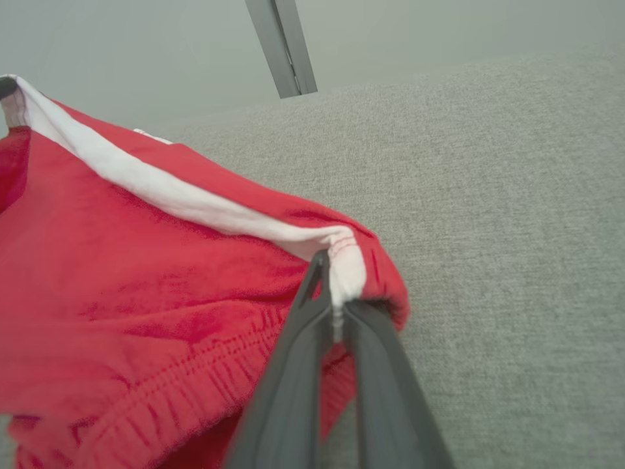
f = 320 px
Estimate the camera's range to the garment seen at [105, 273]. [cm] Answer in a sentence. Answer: From the lens, the garment seen at [105, 273] is about 15.4 cm away.
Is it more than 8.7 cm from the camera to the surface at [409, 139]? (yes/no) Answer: yes
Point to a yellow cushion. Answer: I don't see the yellow cushion anywhere in the frame.
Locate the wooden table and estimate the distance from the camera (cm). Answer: I'd need a view that shows the wooden table, and this one doesn't.
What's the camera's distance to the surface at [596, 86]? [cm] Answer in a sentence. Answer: Looking through the camera, the surface at [596, 86] is about 18.8 cm away.
